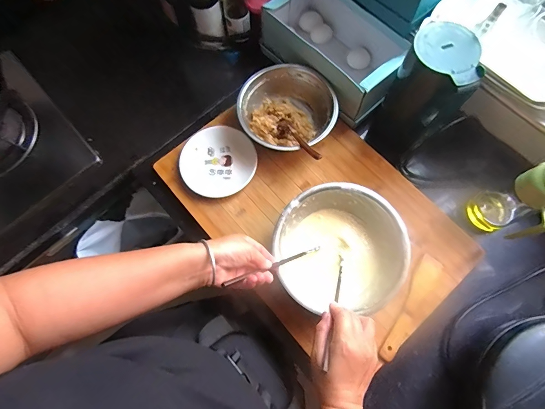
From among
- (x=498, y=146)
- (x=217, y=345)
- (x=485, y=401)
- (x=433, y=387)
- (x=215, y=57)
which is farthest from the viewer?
(x=215, y=57)

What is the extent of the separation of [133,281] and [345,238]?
35.7cm

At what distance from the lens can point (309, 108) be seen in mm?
658

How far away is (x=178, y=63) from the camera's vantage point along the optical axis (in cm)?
72.0

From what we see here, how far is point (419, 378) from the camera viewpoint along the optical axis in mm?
528

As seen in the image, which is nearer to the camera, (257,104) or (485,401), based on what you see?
(485,401)

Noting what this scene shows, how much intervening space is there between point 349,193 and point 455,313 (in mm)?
286

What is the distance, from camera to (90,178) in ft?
2.200

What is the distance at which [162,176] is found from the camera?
0.625 meters

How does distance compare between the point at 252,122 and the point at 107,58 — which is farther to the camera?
the point at 107,58

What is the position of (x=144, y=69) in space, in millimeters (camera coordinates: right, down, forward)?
(-299, -315, 737)

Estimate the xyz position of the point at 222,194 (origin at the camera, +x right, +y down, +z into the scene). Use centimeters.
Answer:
(-9.7, -2.0, 61.3)

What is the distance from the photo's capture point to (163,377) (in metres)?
0.277

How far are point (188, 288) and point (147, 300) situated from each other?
49 millimetres

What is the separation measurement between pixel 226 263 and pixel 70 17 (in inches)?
29.76

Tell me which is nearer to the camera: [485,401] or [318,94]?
[485,401]

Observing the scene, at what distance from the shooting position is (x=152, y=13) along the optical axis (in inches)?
27.82

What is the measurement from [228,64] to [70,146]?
407 mm

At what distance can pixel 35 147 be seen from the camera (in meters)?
0.683

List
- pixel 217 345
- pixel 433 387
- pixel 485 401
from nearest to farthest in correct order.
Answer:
pixel 217 345
pixel 485 401
pixel 433 387

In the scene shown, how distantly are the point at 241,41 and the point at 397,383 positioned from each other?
0.737 meters

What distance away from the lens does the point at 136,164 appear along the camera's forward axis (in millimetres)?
671

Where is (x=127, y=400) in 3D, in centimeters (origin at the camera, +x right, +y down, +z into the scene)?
(-10.7, 14.5, 23.3)
